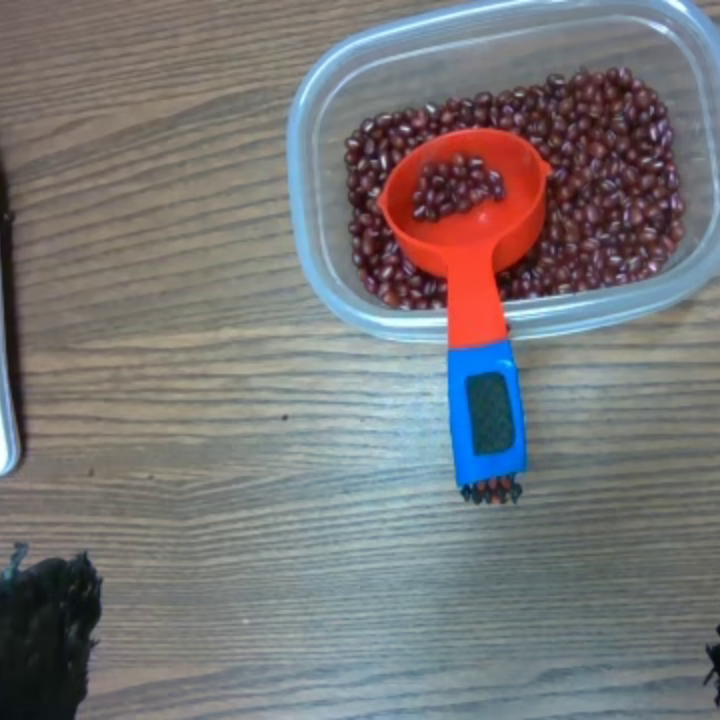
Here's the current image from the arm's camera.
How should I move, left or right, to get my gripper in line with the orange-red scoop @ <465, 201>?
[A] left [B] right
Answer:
B
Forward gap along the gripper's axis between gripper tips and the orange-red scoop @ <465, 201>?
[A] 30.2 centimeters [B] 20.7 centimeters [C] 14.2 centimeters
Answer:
B
